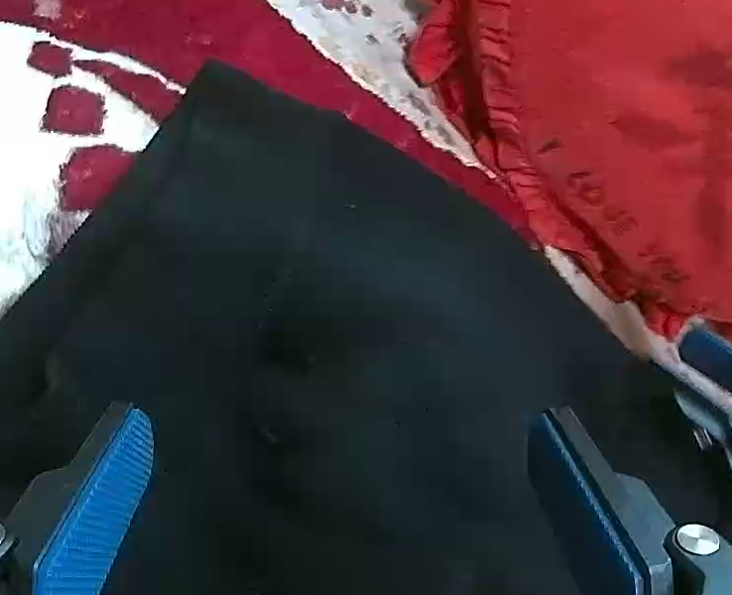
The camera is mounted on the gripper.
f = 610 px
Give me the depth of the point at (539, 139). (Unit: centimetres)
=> 33.2 cm
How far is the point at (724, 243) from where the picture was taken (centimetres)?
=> 33.3 cm
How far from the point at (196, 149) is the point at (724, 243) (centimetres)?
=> 31.3 cm
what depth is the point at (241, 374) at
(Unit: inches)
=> 6.5 in
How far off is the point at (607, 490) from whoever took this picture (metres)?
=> 0.090 m
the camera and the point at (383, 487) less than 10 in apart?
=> yep
